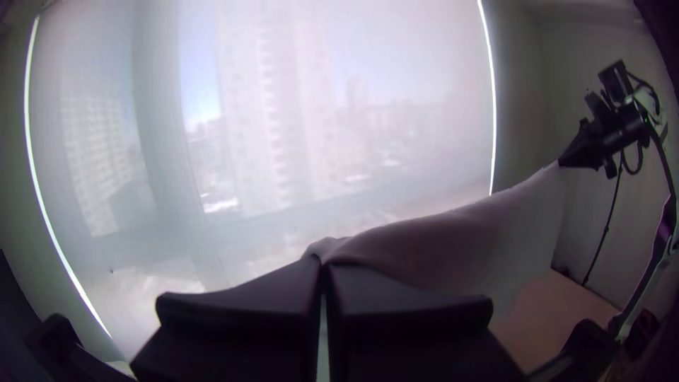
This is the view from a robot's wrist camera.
What is the true 3D distance from point [489, 27] to point [482, 189]?
A) 84 cm B) 56 cm
Answer:
A
Compute the norm of the vector from point [190, 112] to point [293, 17].
A) 8 cm B) 23 cm C) 14 cm D) 38 cm
Answer:
D
If I'm looking through this camera, how far away is point [489, 27]?
A) 76 cm B) 51 cm C) 34 cm
Answer:
A
How far into the scene is point [190, 112], counting from the camera?
A) 110 cm B) 54 cm
Answer:
B
Depth to point [292, 82], please.
A) 39 cm B) 61 cm
Answer:
B
Between point [199, 24] and point [292, 82], what's the distance?
A) 22 cm B) 32 cm
Answer:
B
In this photo, does point [482, 189] lie less than 50 cm from the point the shot was taken from?
A) Yes B) No
Answer:
B
